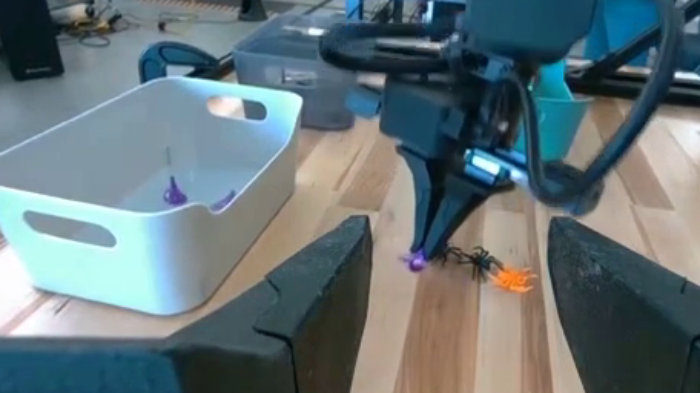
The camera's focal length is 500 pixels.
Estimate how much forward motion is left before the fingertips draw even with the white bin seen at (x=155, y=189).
Approximately 28.9 centimeters
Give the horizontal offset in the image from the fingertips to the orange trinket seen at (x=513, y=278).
5.6 centimeters to the right
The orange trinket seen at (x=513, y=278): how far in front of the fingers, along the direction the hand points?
Approximately 21.0 centimeters
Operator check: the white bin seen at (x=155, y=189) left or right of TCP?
Left
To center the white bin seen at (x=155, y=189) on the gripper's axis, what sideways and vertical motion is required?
23.6 centimeters to the left; 11.4 centimeters down
